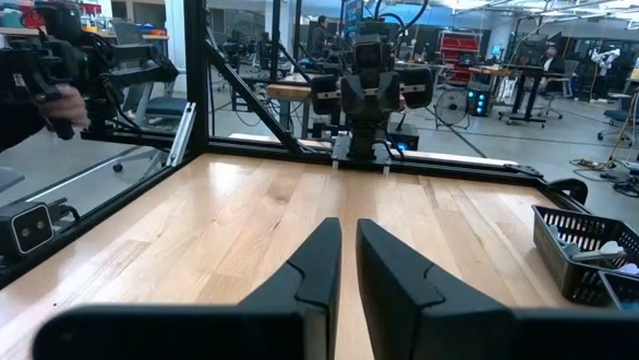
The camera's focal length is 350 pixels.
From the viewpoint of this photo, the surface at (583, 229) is 19.1 in away.
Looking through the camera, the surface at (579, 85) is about 186.8 in away.
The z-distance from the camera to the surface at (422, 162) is 31.2 in.
